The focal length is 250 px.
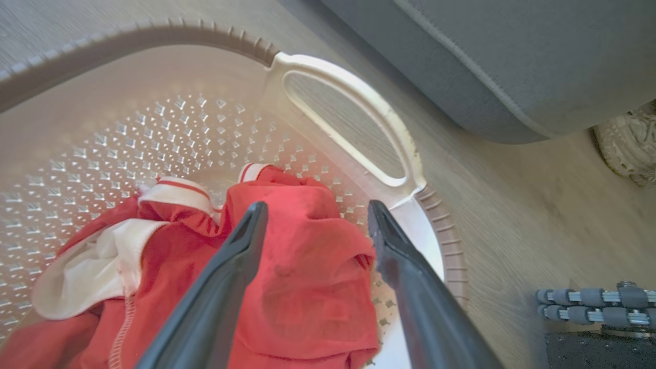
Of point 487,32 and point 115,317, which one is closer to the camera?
point 115,317

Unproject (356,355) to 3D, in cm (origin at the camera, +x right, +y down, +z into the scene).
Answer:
(1.9, 11.1, 15.4)

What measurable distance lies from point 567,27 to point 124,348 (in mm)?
415

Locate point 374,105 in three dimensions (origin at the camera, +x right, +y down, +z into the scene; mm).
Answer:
(24, -34, 121)

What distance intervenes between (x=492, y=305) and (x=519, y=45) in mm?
337

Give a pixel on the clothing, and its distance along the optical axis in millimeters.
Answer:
[307,286], 149 millimeters

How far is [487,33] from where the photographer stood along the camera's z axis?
9.86 inches

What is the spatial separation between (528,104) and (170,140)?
1.164 ft

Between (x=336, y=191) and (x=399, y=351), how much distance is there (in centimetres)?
10.6

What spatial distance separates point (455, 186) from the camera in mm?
399

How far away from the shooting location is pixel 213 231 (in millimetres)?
192

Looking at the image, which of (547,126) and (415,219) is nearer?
(415,219)

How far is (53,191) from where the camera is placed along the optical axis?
136mm

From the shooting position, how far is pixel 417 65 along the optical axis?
1.041 feet

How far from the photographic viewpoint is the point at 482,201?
0.41m

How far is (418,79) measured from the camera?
0.33 m

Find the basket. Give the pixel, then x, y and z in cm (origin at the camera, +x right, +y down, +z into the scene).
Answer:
(153, 127), at (-11.0, -3.1, 15.9)

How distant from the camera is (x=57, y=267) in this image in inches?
6.52

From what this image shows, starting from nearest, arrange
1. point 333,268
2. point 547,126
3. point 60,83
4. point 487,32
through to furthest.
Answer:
1. point 60,83
2. point 333,268
3. point 487,32
4. point 547,126

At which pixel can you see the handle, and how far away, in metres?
(408, 185), 0.146 metres
